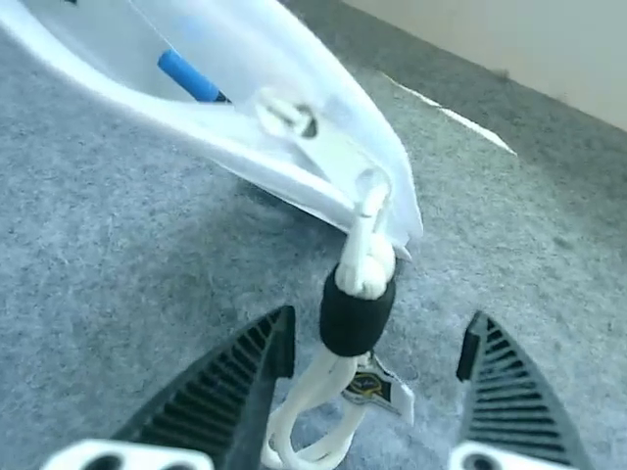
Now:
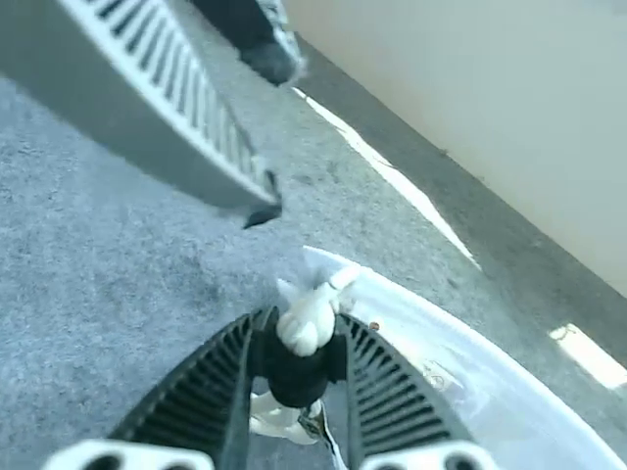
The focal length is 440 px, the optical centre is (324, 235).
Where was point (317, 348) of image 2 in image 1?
moved
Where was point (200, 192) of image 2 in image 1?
moved
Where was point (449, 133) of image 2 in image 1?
[506, 49]
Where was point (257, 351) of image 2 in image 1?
on the gripper
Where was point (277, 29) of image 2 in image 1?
out of view
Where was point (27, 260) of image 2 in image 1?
out of view
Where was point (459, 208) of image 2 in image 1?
[543, 140]
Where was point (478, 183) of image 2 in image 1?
[558, 104]
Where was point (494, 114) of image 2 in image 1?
[565, 7]
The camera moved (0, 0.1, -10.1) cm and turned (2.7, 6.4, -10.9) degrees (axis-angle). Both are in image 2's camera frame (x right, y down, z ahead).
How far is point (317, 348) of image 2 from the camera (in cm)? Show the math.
In image 1: it moved, so can't triangulate
Depth ≈ 11.8 cm
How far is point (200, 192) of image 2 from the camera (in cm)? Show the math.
In image 1: it moved, so can't triangulate
Depth ≈ 9.2 cm
